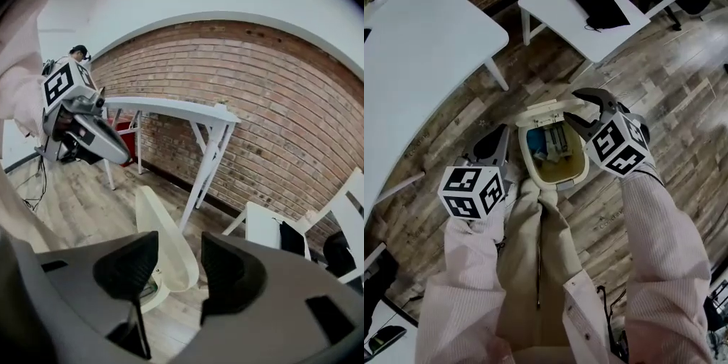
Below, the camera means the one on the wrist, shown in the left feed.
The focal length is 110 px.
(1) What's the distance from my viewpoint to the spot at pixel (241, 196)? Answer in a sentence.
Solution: The camera sees the spot at pixel (241, 196) at a depth of 82.8cm.
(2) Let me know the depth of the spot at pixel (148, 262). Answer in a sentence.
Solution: The estimated depth of the spot at pixel (148, 262) from the camera is 8.2cm.
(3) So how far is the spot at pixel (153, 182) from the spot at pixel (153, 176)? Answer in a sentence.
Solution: The spot at pixel (153, 182) and the spot at pixel (153, 176) sit about 10.8cm from each other.
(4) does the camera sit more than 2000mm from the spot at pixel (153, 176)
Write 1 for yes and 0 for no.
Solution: 0
